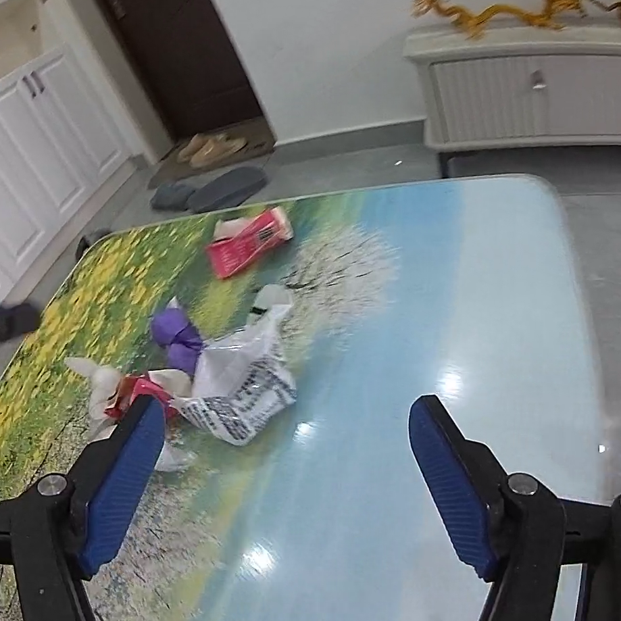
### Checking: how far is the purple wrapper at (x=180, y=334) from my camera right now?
302mm from the camera.

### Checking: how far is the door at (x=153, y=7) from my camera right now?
1782mm from the camera.

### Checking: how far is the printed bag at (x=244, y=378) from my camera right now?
250mm from the camera.

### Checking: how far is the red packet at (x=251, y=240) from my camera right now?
377mm from the camera.

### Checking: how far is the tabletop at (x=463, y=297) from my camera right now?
263mm from the camera.

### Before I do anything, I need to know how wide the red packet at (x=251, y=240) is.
Roughly 42mm.

